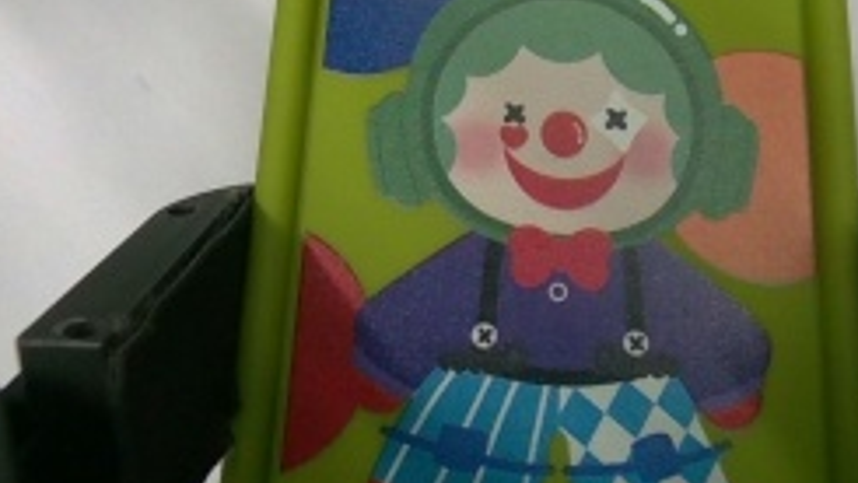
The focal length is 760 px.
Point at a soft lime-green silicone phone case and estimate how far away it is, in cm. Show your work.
Location: (558, 348)
Opposite edges: (260, 171), (852, 171)
Apparent size = 852 − 260 = 592 px
Actual size ≈ 6.5 cm
Depth = focal length × actual size / apparent size = 760 × 6.5 / 592 = 8.3 cm
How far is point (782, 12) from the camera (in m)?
0.088
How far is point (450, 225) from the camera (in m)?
0.083
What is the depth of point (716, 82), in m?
0.086
